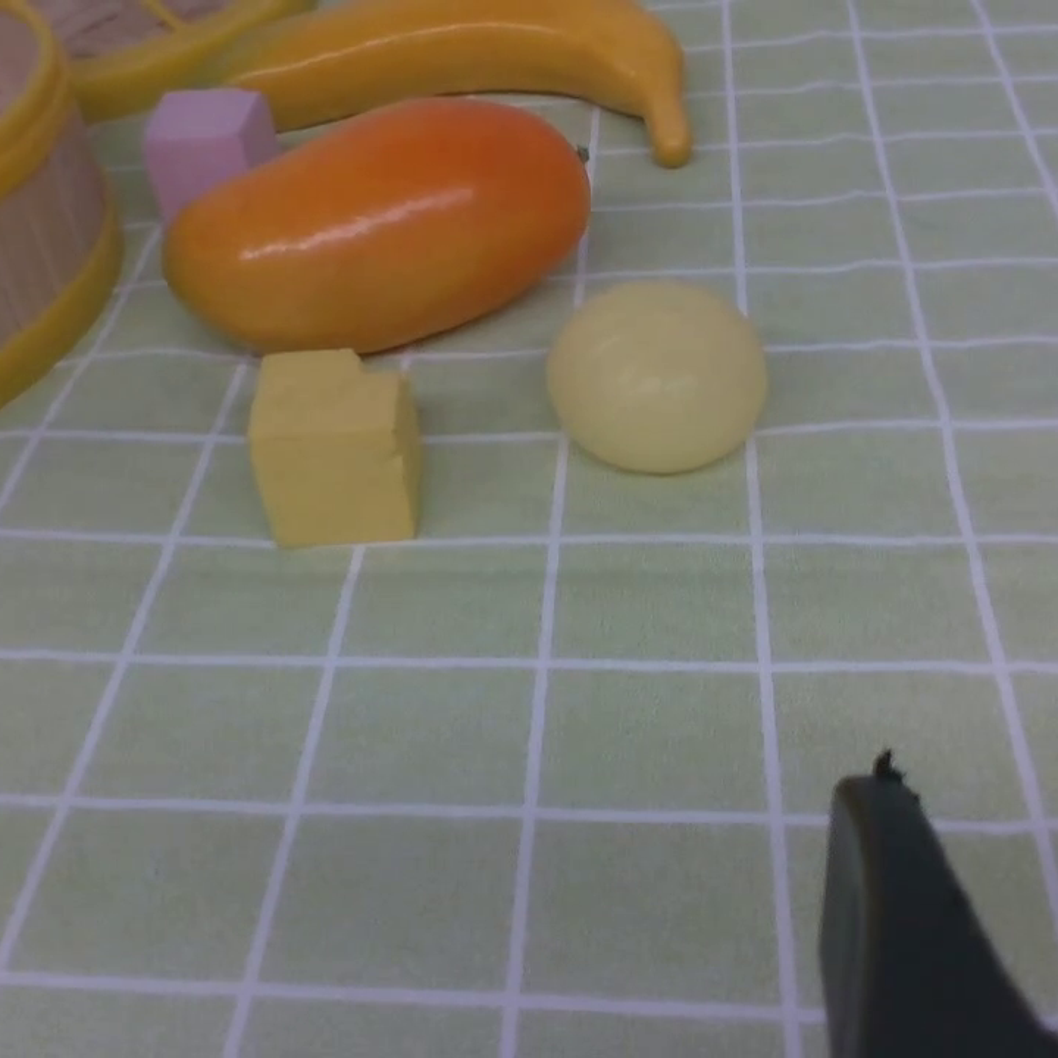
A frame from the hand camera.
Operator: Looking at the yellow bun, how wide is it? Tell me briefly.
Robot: Approximately 54 mm.
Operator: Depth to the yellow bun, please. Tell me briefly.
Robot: About 320 mm.
